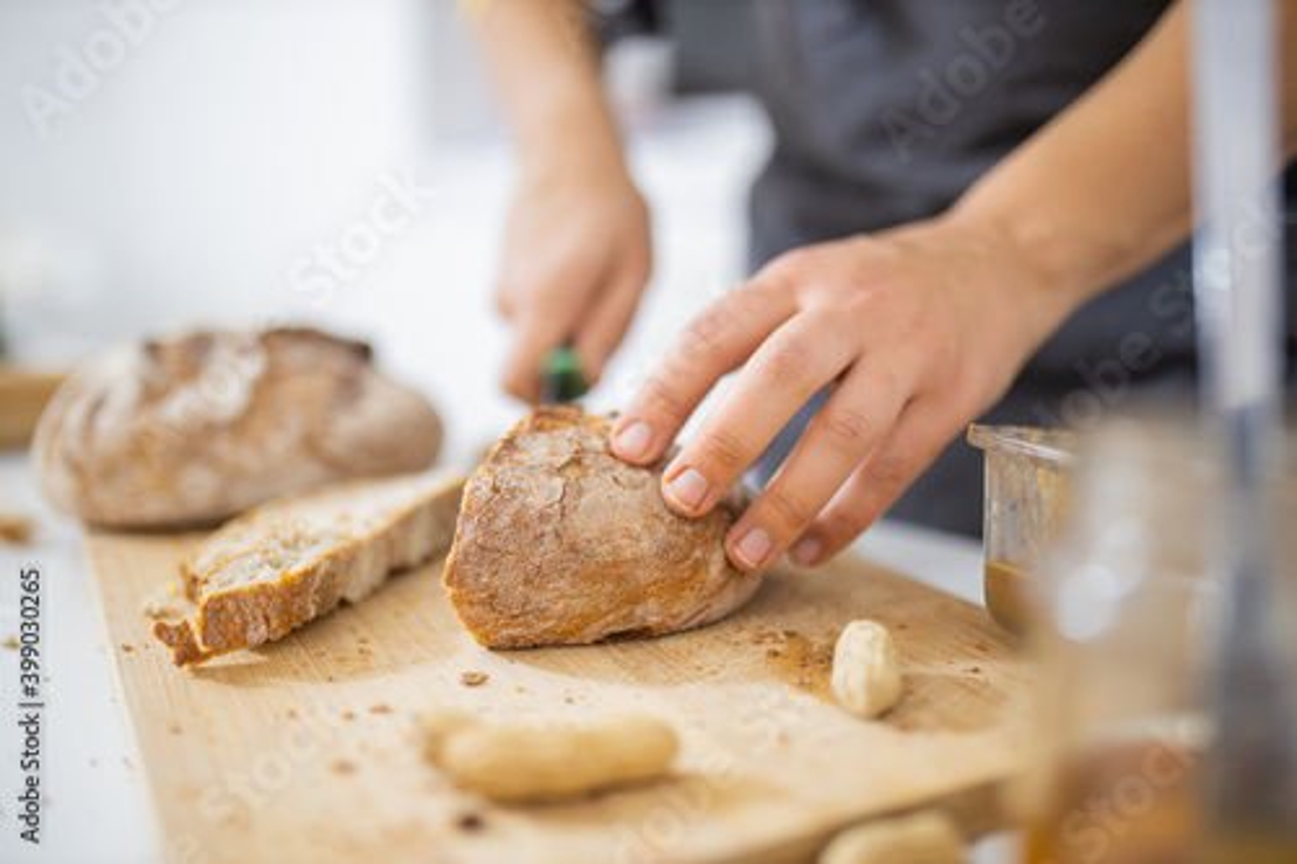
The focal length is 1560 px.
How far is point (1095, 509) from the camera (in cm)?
33.3
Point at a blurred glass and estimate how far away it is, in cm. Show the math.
Pixel: (1020, 512)
Edges: (1007, 629), (1028, 429)
Size in pixels = √((1028 - 1007)² + (629 - 429)²) = 201 px
True size ≈ 6.2 cm
Distance from the camera = focal length · true size / size in pixels = 1560 · 6.2 / 201 = 48.1 cm
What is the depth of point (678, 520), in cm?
50.3
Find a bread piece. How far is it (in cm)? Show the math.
Pixel: (226, 424)
Edges: (35, 450), (424, 403)
Size in pixels = √((424 - 35)² + (450 - 403)²) = 392 px
True size ≈ 16.9 cm
Distance from the camera = focal length · true size / size in pixels = 1560 · 16.9 / 392 = 67.3 cm
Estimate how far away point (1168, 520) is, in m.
0.327
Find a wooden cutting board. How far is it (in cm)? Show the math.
Pixel: (712, 688)
Edges: (136, 735), (1023, 720)
Size in pixels = √((1023 - 136)² + (735 - 720)²) = 887 px
True size ≈ 24.8 cm
Distance from the camera = focal length · true size / size in pixels = 1560 · 24.8 / 887 = 43.6 cm
